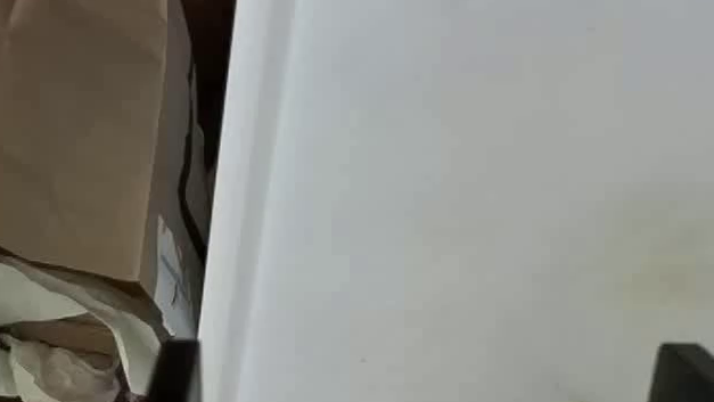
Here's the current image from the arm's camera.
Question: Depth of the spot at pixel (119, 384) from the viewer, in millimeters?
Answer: Its depth is about 637 mm.

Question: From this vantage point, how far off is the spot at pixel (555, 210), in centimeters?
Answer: It's about 32.3 cm away.

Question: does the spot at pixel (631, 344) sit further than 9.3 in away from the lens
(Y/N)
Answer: Y

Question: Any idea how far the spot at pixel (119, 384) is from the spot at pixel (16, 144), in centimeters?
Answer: It comes to 22.8 cm.

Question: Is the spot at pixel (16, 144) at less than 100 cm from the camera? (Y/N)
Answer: Y

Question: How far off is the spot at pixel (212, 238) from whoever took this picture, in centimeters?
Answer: It's 33.3 cm away.

